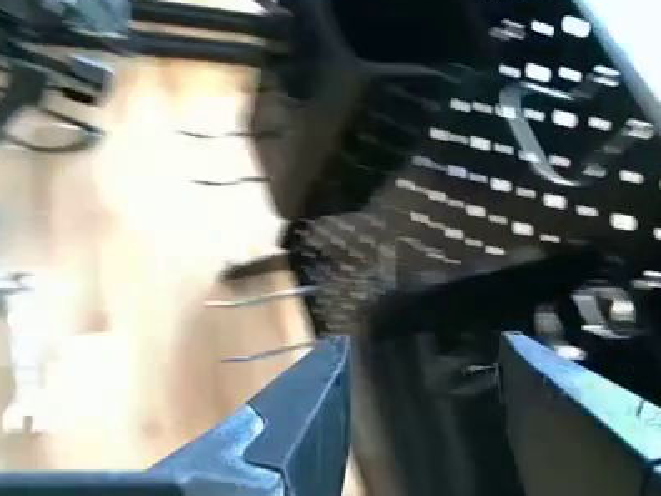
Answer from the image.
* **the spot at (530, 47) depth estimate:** 23.0 cm
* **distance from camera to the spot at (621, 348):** 20.2 cm
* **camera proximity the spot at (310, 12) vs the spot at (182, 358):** The spot at (310, 12)
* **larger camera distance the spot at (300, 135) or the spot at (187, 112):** The spot at (187, 112)
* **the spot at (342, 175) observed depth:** 26.9 cm
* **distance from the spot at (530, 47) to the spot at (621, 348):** 13.3 cm
